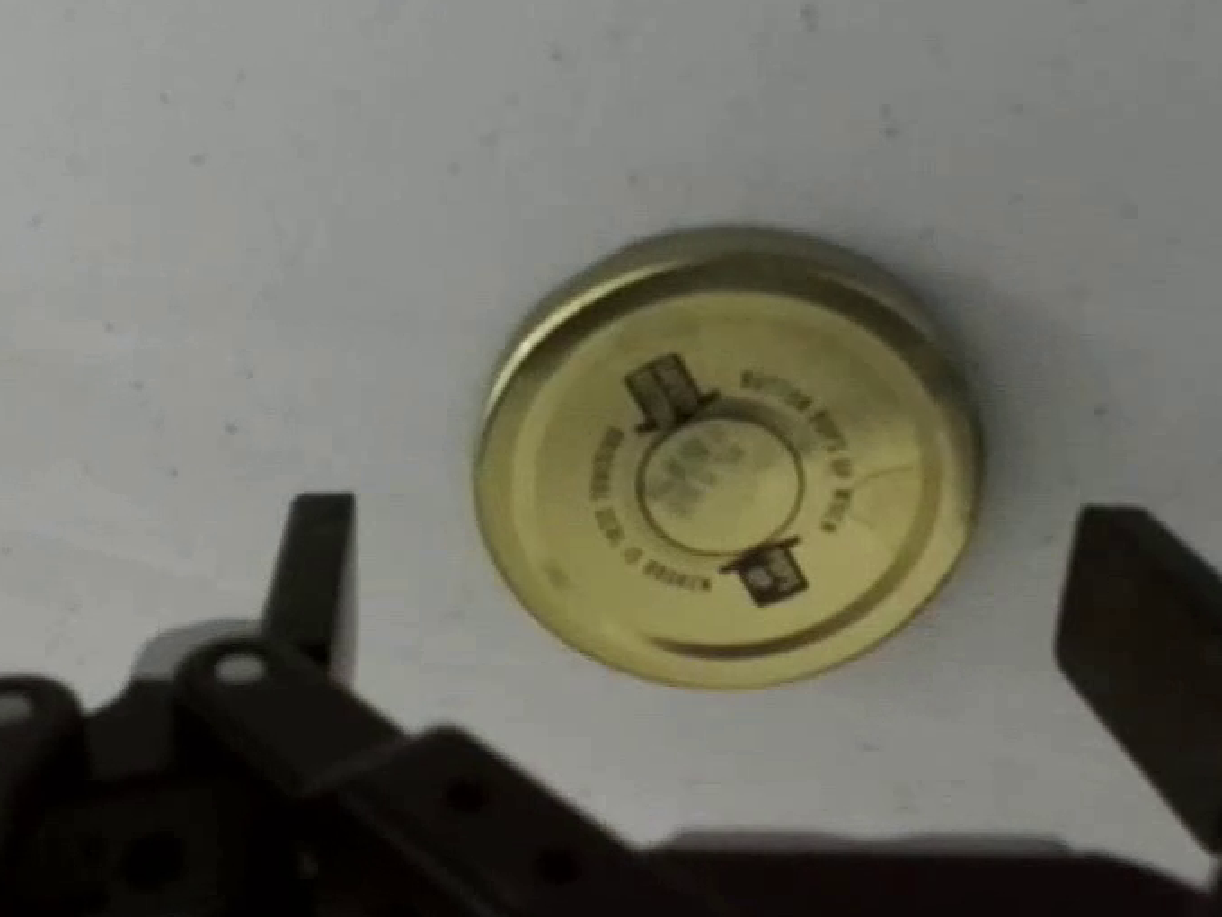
Q: How wide does the gold lid measure, in centimetres?
A: about 6.7 cm
Q: Range to the gold lid, in centimetres?
A: about 17.7 cm
